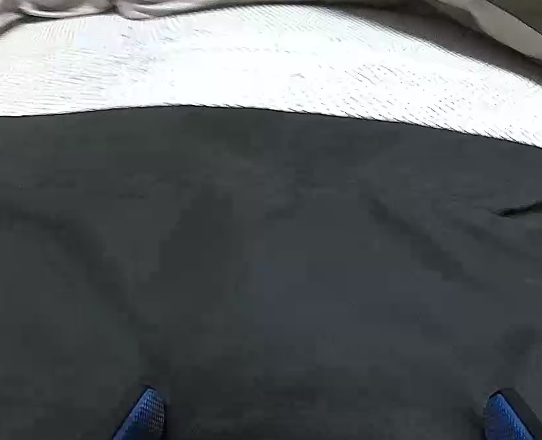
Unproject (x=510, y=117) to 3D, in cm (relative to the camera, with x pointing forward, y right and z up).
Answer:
(29.8, 20.3, 9.6)

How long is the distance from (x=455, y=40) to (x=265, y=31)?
239mm

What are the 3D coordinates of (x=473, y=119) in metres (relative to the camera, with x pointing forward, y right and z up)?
(0.290, 0.160, 0.086)

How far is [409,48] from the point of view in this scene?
1.344 ft

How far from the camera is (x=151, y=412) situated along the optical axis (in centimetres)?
9.8

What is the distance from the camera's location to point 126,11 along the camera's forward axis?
56.1cm

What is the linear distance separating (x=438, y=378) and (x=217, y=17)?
1.737ft

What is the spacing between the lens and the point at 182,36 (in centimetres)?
46.1

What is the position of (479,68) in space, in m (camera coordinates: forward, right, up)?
(0.378, 0.221, 0.174)

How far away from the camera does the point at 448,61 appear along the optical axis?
1.265 ft

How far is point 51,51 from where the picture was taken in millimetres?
485

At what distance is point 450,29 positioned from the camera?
0.47 m

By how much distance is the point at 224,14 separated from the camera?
1.682ft

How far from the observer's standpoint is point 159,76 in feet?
1.22

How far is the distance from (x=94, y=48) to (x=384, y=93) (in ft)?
1.25
